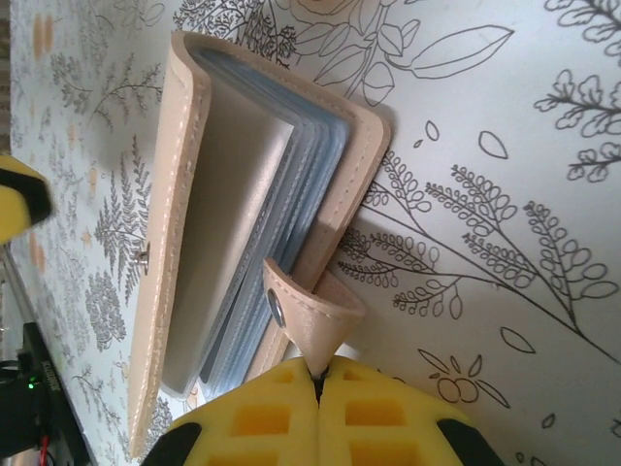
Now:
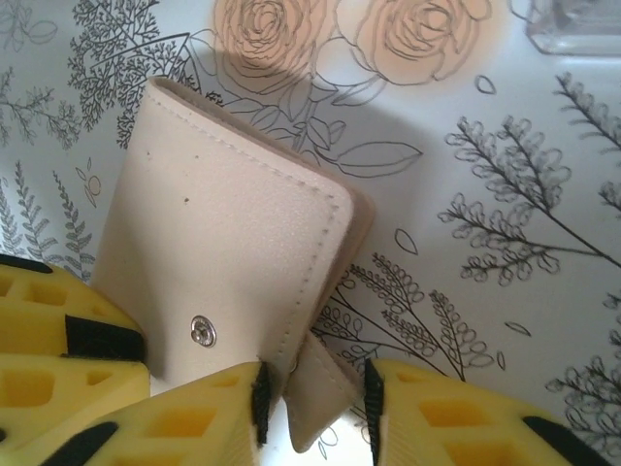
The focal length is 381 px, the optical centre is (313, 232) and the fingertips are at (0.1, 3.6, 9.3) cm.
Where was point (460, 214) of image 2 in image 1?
[566, 96]
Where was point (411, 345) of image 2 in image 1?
[501, 274]
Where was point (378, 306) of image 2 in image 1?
[459, 229]
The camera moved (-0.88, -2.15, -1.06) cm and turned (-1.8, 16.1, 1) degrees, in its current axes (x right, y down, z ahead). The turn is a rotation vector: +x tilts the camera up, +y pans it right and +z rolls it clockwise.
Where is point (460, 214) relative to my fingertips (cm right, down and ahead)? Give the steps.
Match in image 1: (566, 96)
Lens distortion: small
With the camera's turn undone = (566, 96) rotated by (1.8, -16.1, -1) degrees = (433, 98)
Parallax in y = 98 - 214 = -116 px
Pixels from centre = 98 - 232 = -134 px
Depth = (focal length * move down - pixels from centre * move ahead) / parallax = (381 * (-2.15) - (-134) * (-1.06)) / (-116) = (-819.15 - 142.04) / (-116) = -961.19 / (-116) = 8.3 cm
Right of the camera = (x - centre x) * depth / focal length = (460 - 313) * 8.3 / 381 = 3.2 cm
Down from the camera = (y - centre y) * depth / focal length = (214 - 232) * 8.3 / 381 = -0.4 cm
From the fingertips = (right, down, depth) - fingertips = (3.2, -0.4, 8.3) - (0.1, 3.6, 9.3) = (3.1, -4.0, -1.0) cm
Between the fingers? no
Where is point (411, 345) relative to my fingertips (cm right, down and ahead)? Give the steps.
Match in image 1: (501, 274)
Lens distortion: small
With the camera's turn undone = (501, 274) rotated by (1.8, -16.1, -1) degrees = (382, 257)
Parallax in y = 257 - 345 = -88 px
Pixels from centre = 257 - 232 = 25 px
Depth = (focal length * move down - pixels from centre * move ahead) / parallax = (381 * (-2.15) - 25 * (-1.06)) / (-88) = (-819.15 - (-26.5)) / (-88) = -792.65 / (-88) = 9.0 cm
Right of the camera = (x - centre x) * depth / focal length = (411 - 313) * 9.0 / 381 = 2.3 cm
Down from the camera = (y - centre y) * depth / focal length = (345 - 232) * 9.0 / 381 = 2.7 cm
From the fingertips = (right, down, depth) - fingertips = (2.3, 2.7, 9.0) - (0.1, 3.6, 9.3) = (2.2, -0.9, -0.3) cm
Between the fingers? maybe
